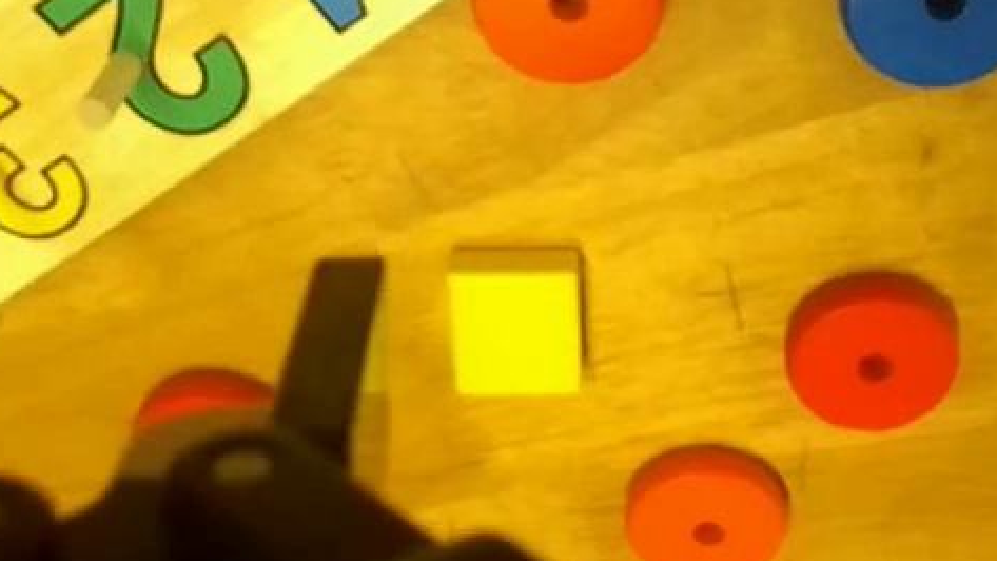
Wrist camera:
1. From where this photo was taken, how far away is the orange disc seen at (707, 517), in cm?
Depth: 36 cm.
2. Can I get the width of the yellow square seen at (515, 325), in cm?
It measures about 3 cm.
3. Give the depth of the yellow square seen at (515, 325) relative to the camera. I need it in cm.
Around 33 cm.
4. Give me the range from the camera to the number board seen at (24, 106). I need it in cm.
It's roughly 31 cm from the lens.
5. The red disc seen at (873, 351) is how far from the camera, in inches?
Around 13 in.
